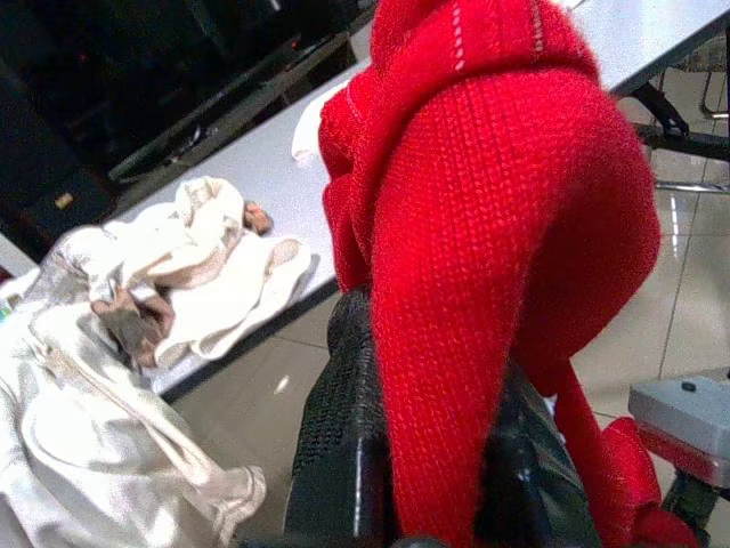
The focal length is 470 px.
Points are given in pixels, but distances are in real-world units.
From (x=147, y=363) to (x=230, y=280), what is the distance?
107mm

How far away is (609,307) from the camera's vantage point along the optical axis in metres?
0.079

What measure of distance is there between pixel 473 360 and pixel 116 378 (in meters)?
0.411

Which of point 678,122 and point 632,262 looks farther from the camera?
point 678,122

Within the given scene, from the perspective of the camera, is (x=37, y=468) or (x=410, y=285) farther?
(x=37, y=468)

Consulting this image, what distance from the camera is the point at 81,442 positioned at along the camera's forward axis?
0.367 meters

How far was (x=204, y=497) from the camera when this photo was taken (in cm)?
37.0

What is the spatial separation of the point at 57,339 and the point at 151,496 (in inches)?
6.52

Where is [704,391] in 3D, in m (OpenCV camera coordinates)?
(0.158, 0.052, 0.213)

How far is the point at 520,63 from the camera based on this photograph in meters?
0.052

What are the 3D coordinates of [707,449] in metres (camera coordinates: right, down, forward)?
(0.140, 0.070, 0.188)

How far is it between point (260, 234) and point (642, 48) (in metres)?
0.475

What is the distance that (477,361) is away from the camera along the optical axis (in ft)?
0.174

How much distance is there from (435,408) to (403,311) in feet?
0.039

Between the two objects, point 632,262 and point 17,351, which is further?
point 17,351

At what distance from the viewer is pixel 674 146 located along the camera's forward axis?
74.9cm

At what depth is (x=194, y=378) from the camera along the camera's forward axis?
0.401 m

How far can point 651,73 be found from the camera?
18.42 inches

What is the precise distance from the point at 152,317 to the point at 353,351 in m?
0.446

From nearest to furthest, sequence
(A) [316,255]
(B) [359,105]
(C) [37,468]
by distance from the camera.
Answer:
(B) [359,105] < (C) [37,468] < (A) [316,255]

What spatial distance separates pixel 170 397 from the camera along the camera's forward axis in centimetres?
40.0

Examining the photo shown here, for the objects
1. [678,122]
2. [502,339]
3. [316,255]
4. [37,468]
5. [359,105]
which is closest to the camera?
[502,339]

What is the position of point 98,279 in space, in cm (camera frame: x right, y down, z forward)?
(-27.0, 0.0, 45.5)
